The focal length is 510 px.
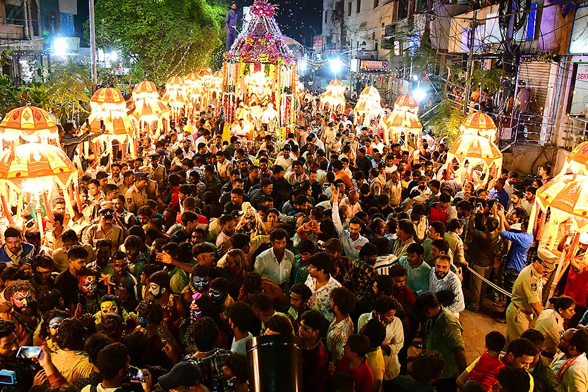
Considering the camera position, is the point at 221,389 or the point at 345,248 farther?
the point at 345,248

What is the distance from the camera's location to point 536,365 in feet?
13.1

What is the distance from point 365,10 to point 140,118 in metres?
28.3

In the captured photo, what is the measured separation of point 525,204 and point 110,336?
606 cm

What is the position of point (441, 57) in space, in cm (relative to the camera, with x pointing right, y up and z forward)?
(611, 577, 2169)

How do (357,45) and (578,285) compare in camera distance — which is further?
(357,45)

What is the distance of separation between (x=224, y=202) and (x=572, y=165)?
4.40 metres

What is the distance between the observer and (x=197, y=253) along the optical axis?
499cm

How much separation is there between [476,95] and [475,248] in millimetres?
10202

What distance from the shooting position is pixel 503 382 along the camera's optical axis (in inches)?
129

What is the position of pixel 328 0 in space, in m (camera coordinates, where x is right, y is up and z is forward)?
(3.07, 17.41, 45.90)

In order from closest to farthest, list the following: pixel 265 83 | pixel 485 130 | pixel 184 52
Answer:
pixel 485 130
pixel 265 83
pixel 184 52

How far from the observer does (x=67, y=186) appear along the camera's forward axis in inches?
207

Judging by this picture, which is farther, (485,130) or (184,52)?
(184,52)

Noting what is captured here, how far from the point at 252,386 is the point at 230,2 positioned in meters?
39.0

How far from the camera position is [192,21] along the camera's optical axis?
86.2 ft

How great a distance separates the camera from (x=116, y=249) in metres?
5.74

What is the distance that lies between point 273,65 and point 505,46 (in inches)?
266

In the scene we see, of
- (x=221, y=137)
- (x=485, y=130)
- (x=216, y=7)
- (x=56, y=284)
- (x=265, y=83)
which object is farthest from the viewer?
(x=216, y=7)

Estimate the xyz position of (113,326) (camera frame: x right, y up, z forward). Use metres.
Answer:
(-1.35, -0.97, 3.74)

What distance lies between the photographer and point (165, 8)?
78.6 ft

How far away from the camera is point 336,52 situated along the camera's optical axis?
37.1 metres

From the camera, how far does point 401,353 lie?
178 inches
